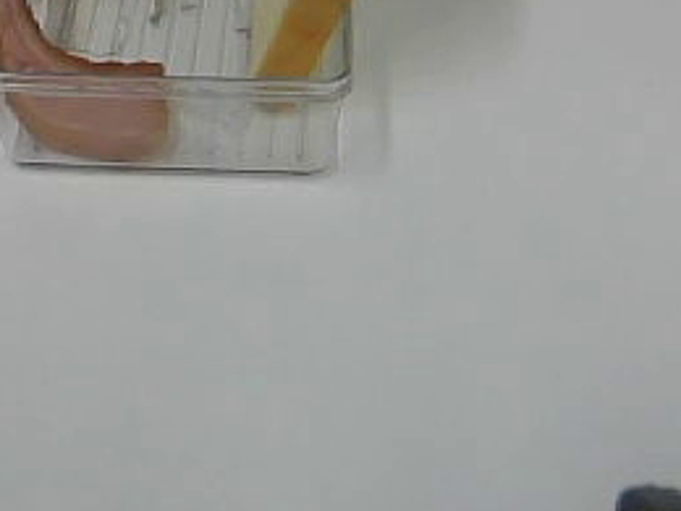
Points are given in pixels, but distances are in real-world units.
[request] How far is the spot at (297, 37) away from the spot at (153, 48)? No need to be exact.
[reply] About 3 in
[request] Along the viewing direction, how far away is the spot at (271, 509)? No need to be exact.
[reply] About 15 in
[request] Determine whether the spot at (205, 124) is positioned at a distance of less than 10 in from the camera. Reply YES or NO.
[reply] NO
[request] Estimate how far from the lens the spot at (189, 6) is. No need to be exact.
[reply] About 21 in
